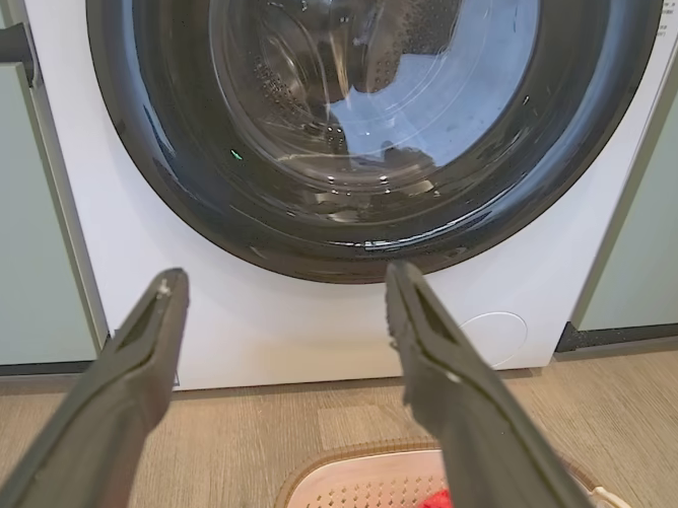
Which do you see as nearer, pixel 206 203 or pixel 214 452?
pixel 206 203

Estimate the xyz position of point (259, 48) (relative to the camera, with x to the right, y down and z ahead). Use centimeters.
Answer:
(-7.4, -19.2, 44.4)

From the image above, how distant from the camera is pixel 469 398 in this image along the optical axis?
0.07 metres

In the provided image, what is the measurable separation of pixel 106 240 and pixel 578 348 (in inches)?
26.72

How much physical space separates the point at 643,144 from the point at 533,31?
216 millimetres

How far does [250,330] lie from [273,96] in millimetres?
296

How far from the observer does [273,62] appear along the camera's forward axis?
17.96 inches

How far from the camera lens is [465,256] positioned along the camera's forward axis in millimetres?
546

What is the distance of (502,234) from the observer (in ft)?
1.76

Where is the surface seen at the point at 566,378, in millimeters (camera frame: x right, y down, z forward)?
(340, 186, 781)

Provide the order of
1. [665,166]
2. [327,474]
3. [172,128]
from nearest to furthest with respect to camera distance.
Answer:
1. [172,128]
2. [327,474]
3. [665,166]

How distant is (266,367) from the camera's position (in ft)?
2.21

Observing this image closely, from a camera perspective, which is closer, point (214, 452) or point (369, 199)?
point (369, 199)

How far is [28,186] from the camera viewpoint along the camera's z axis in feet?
1.55

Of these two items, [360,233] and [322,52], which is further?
[360,233]

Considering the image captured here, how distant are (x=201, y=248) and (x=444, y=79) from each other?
1.018 ft

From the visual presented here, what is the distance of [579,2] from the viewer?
422mm

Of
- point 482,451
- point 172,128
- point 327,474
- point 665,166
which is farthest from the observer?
point 665,166

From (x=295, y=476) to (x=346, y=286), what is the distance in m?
0.22

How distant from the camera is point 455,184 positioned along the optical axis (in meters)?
0.51

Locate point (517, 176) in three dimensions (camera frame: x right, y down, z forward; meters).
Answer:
(0.177, -0.078, 0.506)

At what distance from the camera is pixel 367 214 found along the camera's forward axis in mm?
524

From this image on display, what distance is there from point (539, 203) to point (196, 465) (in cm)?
50.8
